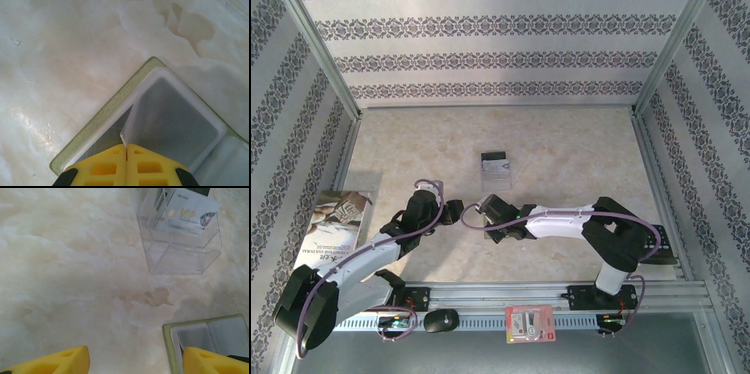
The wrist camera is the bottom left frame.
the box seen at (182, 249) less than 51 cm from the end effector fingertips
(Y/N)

Y.

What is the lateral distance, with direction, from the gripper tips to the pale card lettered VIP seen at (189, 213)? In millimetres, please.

Maybe 73 mm right.

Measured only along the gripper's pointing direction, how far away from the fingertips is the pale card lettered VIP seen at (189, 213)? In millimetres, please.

Estimated 186 mm.

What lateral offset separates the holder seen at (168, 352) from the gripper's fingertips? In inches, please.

Around 1.5 in right.

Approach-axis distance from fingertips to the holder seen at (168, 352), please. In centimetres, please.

8.2 cm ahead.

